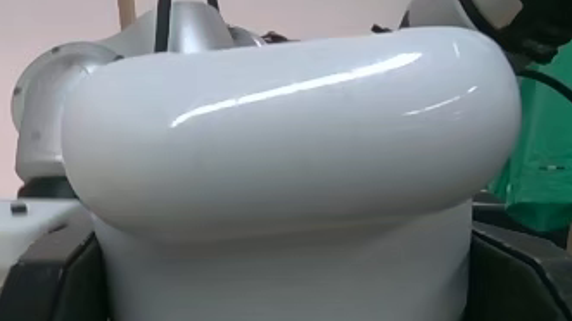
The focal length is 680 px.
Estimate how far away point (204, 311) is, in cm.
8.9
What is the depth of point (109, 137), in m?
0.075
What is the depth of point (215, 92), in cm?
7.5
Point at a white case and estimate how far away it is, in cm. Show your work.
Location: (287, 213)
Endpoints: (96, 233), (474, 195)
Size in the image = sqrt((474 - 96)^2 + (233 - 195)^2) = 380 px
Real size ≈ 4.7 cm
Distance from the camera = focal length * real size / size in the image = 680 * 4.7 / 380 = 8.4 cm
